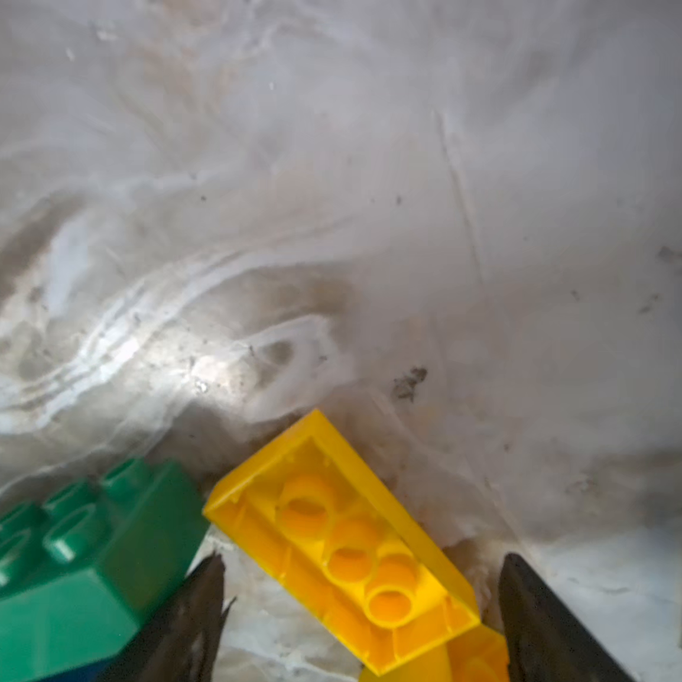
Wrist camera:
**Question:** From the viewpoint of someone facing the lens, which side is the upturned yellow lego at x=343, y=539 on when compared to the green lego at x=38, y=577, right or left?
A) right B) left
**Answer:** B

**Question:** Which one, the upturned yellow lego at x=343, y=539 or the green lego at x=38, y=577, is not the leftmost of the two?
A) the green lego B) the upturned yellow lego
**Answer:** B

